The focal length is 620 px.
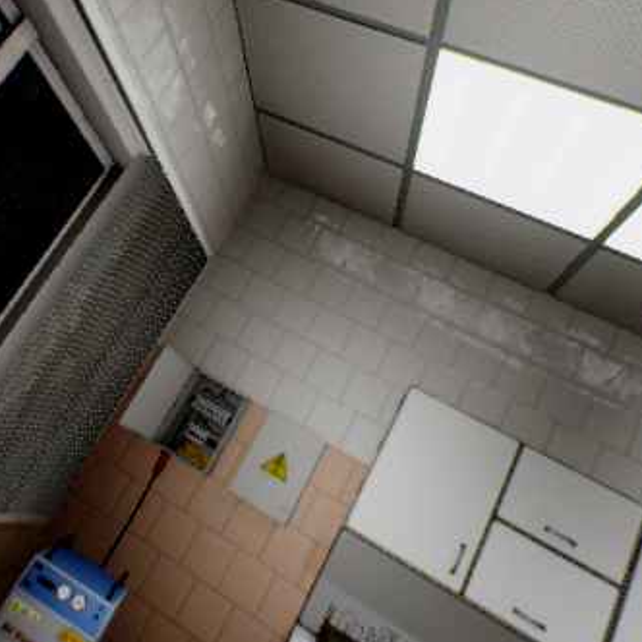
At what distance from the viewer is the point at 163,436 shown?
3.77 m

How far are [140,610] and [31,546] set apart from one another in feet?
2.43

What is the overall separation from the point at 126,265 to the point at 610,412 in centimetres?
284

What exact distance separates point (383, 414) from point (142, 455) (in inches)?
58.4

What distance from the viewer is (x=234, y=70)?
315 centimetres

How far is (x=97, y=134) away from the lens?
2.54 metres

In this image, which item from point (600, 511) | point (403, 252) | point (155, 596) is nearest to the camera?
point (600, 511)

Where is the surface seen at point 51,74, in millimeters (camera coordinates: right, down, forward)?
(-1015, -927, 2123)

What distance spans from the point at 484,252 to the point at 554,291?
0.48m

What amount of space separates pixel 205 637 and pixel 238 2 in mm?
3312

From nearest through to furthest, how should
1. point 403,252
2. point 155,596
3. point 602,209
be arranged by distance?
point 602,209
point 155,596
point 403,252

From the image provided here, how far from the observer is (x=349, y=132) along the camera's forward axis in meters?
3.37

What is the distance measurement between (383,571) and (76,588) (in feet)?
5.37

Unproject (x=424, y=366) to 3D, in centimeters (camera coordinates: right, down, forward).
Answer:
(60, 25, 395)

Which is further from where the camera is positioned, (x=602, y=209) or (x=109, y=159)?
(x=602, y=209)

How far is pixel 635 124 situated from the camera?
2440 mm

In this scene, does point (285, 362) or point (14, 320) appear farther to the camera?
point (285, 362)

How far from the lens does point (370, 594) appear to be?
3.60 m

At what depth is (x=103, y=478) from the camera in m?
3.77

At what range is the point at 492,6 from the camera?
7.20ft

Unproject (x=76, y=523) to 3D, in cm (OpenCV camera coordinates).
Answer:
(-147, 119, 371)

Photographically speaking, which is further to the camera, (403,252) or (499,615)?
(403,252)

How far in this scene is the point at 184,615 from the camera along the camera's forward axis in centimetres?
358
